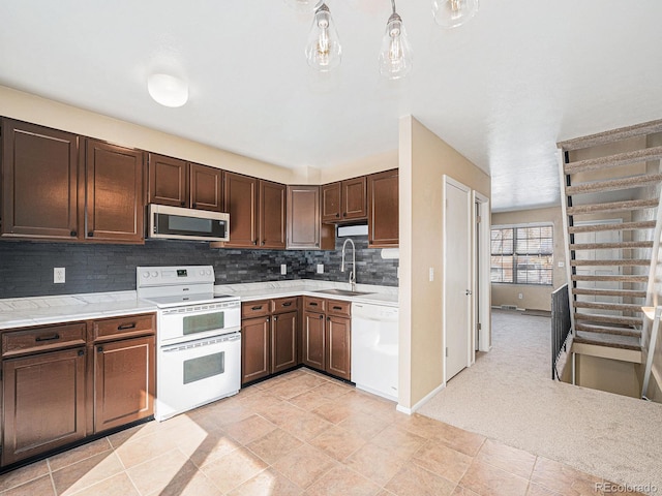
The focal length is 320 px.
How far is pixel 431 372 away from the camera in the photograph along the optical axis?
118 inches

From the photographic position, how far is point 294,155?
3.76 meters

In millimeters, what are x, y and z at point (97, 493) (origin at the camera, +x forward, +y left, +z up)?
(1793, 1307, -1376)

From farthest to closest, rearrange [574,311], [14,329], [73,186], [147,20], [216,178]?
[574,311], [216,178], [73,186], [14,329], [147,20]

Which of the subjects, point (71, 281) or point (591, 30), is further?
point (71, 281)

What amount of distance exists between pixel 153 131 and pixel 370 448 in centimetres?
325

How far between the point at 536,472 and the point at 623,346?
11.3ft

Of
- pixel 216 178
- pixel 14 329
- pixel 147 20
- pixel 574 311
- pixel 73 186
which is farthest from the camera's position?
pixel 574 311

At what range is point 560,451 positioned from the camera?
2180 mm

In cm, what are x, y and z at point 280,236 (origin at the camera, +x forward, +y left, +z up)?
(395, 62, 15)

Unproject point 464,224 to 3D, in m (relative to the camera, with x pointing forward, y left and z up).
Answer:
(3.67, -1.54, 0.27)

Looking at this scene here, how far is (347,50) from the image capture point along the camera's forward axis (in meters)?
1.85

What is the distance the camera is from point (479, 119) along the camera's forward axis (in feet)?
8.98

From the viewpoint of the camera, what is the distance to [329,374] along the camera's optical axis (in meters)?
3.49

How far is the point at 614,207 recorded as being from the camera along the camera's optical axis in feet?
10.9

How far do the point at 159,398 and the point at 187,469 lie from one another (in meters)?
0.77

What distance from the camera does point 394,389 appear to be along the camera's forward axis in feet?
9.55

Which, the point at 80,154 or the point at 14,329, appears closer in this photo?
the point at 14,329

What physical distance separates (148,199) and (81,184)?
19.1 inches

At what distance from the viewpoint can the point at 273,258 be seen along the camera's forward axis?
4.26m

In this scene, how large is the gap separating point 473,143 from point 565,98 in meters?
0.94

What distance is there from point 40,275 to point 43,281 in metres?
0.05
